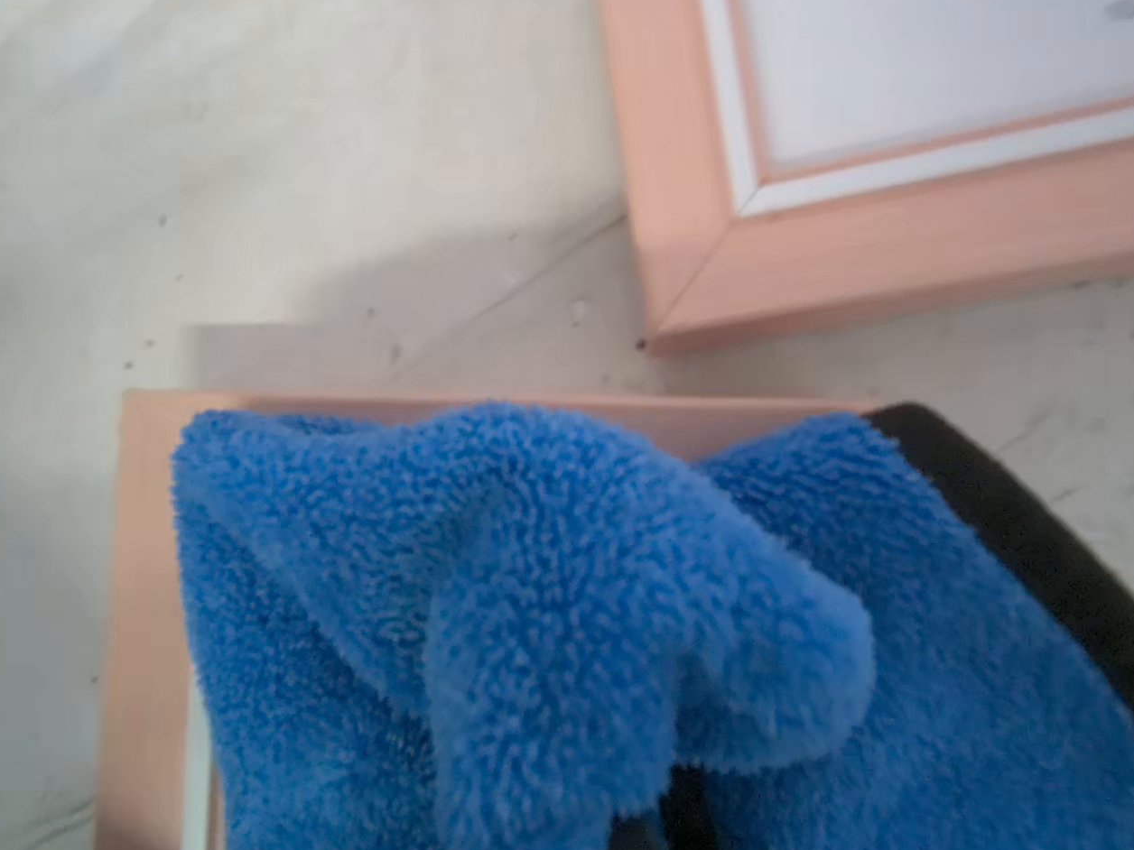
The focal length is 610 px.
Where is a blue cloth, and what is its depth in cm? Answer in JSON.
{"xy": [504, 611], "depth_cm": 7.5}
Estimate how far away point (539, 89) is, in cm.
12.8
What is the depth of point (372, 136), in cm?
13.5
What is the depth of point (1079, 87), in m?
0.098
